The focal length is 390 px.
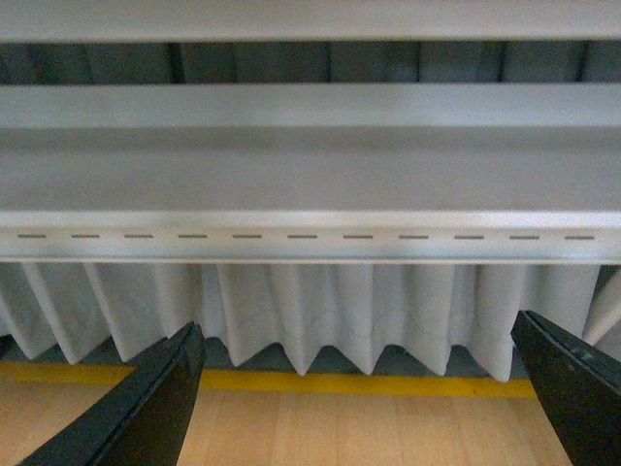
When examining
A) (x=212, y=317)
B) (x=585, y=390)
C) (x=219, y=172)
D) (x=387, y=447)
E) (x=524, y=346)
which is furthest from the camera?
(x=212, y=317)

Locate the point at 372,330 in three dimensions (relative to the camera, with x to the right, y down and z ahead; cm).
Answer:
(12.4, 18.8, 78.4)

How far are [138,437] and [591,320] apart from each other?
2.825 feet

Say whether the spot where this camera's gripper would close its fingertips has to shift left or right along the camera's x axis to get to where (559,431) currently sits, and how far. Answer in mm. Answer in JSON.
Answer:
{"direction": "right", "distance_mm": 48}

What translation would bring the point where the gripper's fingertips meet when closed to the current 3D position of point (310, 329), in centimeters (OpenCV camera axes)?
(-1.0, 16.5, 68.8)

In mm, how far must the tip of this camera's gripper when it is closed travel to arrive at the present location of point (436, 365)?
722

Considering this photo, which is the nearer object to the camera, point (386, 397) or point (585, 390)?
point (585, 390)

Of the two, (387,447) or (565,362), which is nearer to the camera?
(565,362)

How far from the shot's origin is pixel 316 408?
74.0cm

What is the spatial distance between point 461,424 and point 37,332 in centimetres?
87.3

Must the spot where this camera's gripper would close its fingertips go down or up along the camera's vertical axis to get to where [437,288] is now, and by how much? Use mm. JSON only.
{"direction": "down", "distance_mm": 76}

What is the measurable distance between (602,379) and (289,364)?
0.75 metres

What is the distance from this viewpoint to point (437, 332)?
2.513ft

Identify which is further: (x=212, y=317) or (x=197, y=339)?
(x=212, y=317)

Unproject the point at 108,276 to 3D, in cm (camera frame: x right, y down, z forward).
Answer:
(-40.3, 7.7, 76.4)

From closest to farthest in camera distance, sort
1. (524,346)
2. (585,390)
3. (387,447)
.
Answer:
(585,390) → (524,346) → (387,447)

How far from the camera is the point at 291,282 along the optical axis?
744 mm

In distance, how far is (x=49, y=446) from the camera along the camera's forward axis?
0.06 m

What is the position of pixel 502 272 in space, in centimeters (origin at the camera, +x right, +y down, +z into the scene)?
(35.1, 6.4, 70.5)

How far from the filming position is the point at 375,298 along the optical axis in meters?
0.79

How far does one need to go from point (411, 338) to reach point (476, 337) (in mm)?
130

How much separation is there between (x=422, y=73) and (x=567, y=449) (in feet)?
1.94

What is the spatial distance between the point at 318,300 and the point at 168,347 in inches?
28.01

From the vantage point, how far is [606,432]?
7.2 cm

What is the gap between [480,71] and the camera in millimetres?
578

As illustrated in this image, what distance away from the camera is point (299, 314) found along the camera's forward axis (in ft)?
2.51

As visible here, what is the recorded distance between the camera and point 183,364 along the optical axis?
87 mm
